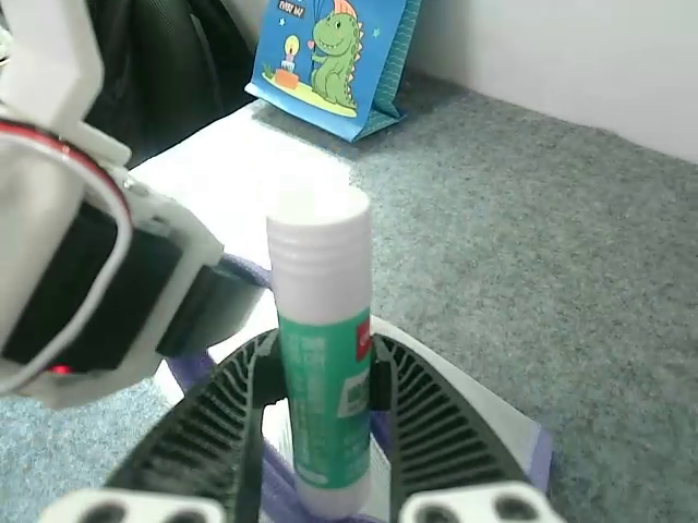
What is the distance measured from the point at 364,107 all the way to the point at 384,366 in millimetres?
403

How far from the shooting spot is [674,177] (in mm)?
410

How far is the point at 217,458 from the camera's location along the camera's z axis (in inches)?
3.35

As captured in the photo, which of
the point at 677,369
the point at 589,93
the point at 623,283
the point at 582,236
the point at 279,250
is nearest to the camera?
the point at 279,250

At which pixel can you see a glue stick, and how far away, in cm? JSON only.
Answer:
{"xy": [325, 392], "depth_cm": 11.5}

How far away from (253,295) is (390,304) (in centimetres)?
19.9

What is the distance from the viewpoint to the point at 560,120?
0.489 metres

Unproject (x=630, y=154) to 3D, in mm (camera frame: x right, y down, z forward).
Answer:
(240, -96, 437)

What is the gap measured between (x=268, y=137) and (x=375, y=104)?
13.8cm

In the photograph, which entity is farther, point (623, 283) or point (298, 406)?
point (623, 283)

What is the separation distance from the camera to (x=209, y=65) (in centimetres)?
74.3

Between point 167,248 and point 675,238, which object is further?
point 675,238

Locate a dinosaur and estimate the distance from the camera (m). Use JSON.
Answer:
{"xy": [338, 55], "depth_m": 0.485}

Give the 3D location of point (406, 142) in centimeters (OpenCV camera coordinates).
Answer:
(4.8, -12.4, 50.7)

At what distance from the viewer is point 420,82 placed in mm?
578

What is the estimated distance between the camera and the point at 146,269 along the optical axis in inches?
5.30

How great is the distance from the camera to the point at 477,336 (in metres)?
0.340

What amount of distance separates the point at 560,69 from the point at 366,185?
206 millimetres

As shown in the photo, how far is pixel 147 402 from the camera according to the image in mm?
349
